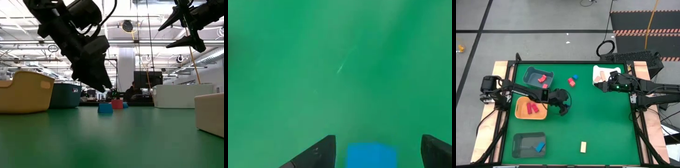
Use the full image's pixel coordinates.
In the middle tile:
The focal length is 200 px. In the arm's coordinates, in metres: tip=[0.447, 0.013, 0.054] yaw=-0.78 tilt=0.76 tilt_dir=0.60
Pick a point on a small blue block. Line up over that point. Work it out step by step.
Small blue block: pixel (371, 165)
Going straight down, the gripper lands at: (366, 157)
Error right in the image ≈ 0.004 m
Error up in the image ≈ -0.005 m
Image right, in the arm's axes = (cos(yaw), sin(yaw)) = (cos(-0.78), sin(-0.78)) = (0.711, -0.703)
Image up, in the arm's axes = (-sin(yaw), cos(yaw)) = (0.703, 0.711)
Move = error right × image right + error up × image up = 0.004 × (0.711, -0.703) + (-0.005) × (0.703, 0.711) = (-0.001, -0.006) m
Target = tip + move = (0.447, 0.013) + (-0.001, -0.006) = (0.446, 0.007) m
Distance to move = √((-0.001)² + (-0.006)²) = 0.006 m
Lined up before moving (within 0.02 m)? 0.006 < 0.02, so yes
